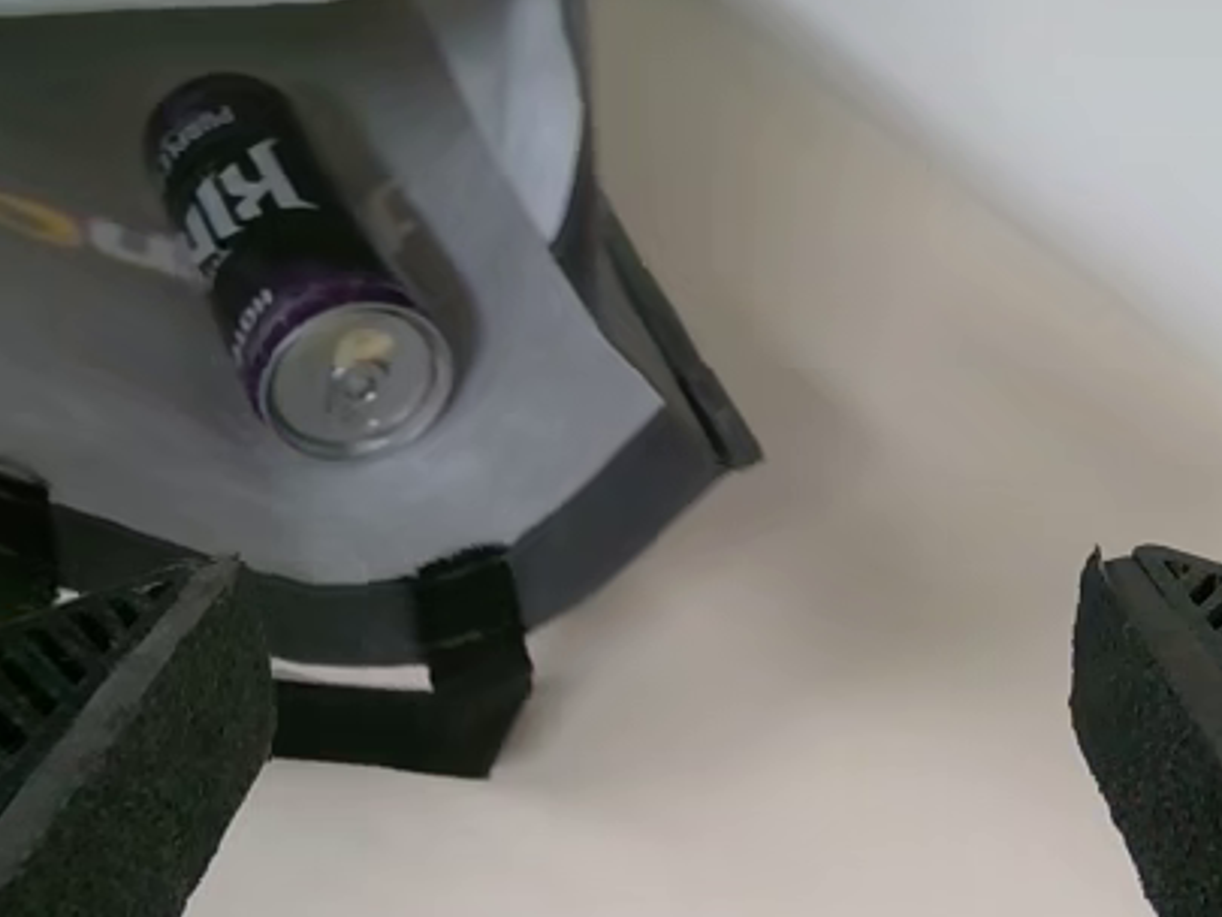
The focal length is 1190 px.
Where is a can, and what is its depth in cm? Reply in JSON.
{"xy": [288, 276], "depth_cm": 32.4}
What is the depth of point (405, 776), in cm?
36.1
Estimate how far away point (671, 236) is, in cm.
46.3
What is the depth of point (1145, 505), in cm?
41.9
